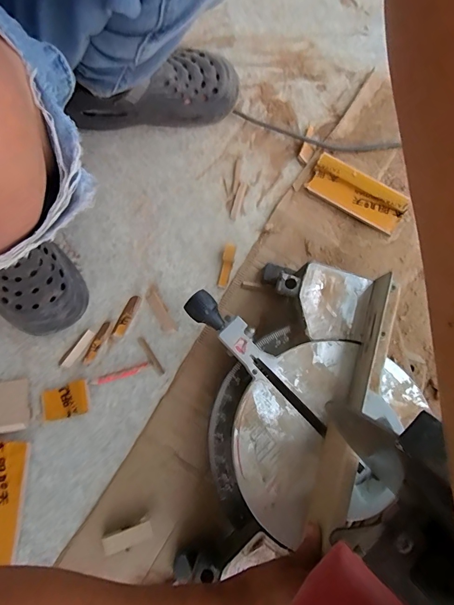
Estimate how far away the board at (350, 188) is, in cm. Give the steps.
Endpoints: (313, 170), (401, 218)
Physical size ≈ 17.0 cm
Size in pixels = √((401 − 313)² + (218 − 170)²) = 100 px
Focal length ≈ 360 px
Distance = focal length × physical size ÷ size in pixels = 360 × 17.0 ÷ 100 = 61.2 cm
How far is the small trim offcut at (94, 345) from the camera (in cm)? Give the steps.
Endpoints: (110, 321), (84, 363)
Physical size ≈ 7.7 cm
Size in pixels = √((110 − 84)² + (363 − 321)²) = 49 px
Distance = focal length × physical size ÷ size in pixels = 360 × 7.7 ÷ 49 = 56.6 cm
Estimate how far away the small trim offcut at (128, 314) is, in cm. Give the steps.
Endpoints: (138, 295), (115, 338)
Physical size ≈ 7.5 cm
Size in pixels = √((138 − 115)² + (338 − 295)²) = 49 px
Distance = focal length × physical size ÷ size in pixels = 360 × 7.5 ÷ 49 = 55.1 cm
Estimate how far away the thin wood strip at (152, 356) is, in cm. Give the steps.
Endpoints: (138, 337), (161, 375)
Physical size ≈ 6.8 cm
Size in pixels = √((161 − 138)² + (375 − 337)²) = 44 px
Distance = focal length × physical size ÷ size in pixels = 360 × 6.8 ÷ 44 = 55.6 cm
